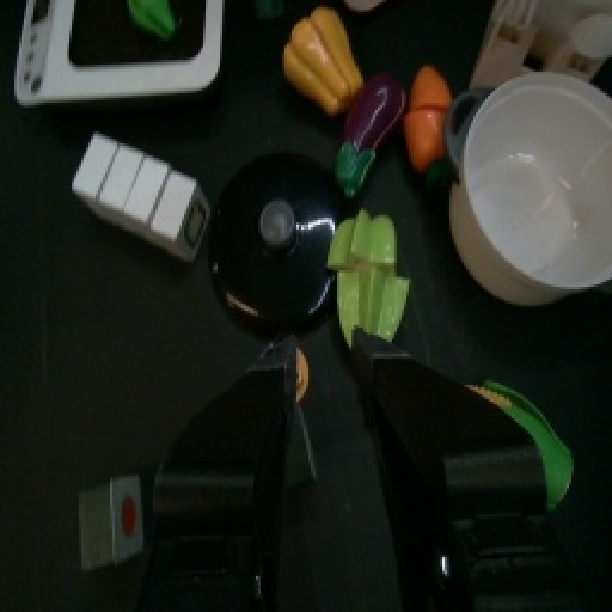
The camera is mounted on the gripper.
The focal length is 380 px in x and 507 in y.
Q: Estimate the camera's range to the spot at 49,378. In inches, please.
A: Roughly 11.2 inches.
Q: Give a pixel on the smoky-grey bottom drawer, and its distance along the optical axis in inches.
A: I can't see the smoky-grey bottom drawer here.
